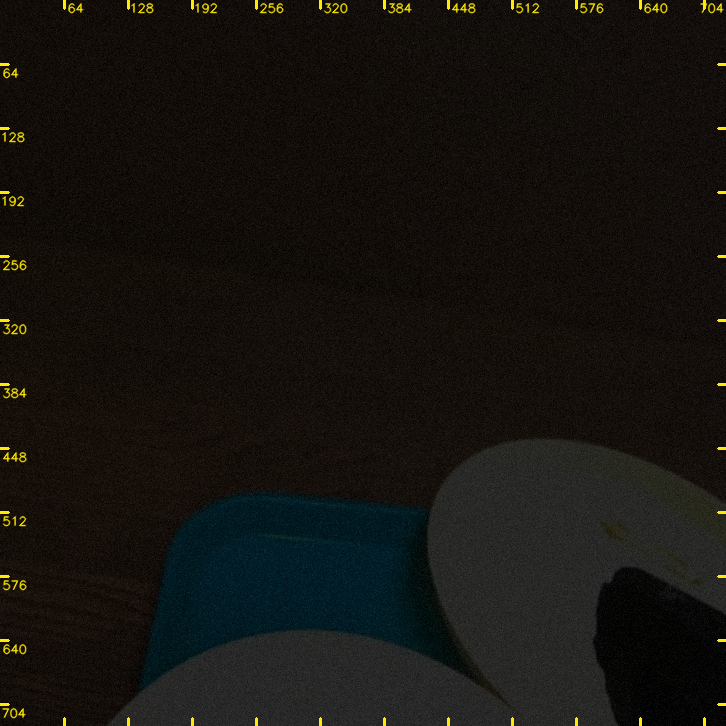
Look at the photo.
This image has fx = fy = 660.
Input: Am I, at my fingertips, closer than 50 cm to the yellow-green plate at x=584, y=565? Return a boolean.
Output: True
